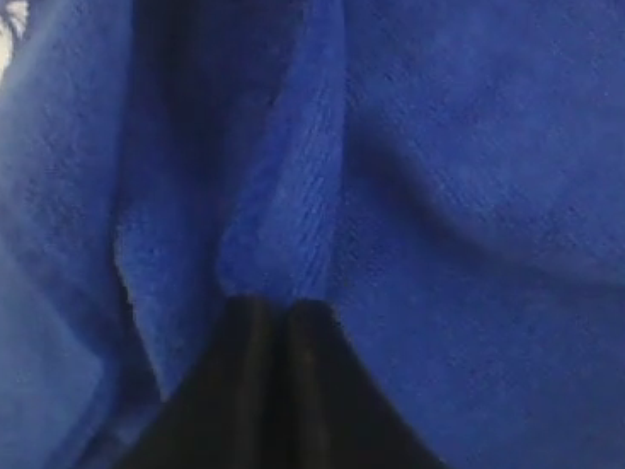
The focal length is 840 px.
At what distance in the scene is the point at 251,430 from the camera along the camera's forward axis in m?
0.085

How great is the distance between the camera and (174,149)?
16.3 cm

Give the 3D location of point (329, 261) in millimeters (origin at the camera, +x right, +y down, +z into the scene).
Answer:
(3, 5, 164)

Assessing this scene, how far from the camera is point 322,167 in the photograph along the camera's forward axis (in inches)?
6.27

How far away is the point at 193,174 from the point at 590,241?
7.3 cm

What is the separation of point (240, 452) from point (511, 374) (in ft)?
0.288

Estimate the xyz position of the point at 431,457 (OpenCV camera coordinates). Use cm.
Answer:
(1.1, 2.1, 8.2)

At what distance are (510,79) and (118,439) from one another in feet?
0.329

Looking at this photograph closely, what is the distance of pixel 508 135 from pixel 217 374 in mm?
81

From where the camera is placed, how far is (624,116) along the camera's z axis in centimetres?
14.8

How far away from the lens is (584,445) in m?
0.154

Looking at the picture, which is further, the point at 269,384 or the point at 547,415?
the point at 547,415

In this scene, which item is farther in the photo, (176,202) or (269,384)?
(176,202)

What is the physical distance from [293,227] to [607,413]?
6.3 cm

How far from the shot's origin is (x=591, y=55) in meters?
0.150

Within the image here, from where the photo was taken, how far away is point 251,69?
162 mm

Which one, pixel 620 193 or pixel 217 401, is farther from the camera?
pixel 620 193

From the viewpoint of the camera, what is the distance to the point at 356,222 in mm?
163

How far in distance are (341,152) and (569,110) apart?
0.042 m

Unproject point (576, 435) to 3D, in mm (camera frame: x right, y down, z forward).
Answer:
(46, 35, 155)

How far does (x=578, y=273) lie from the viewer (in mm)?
151
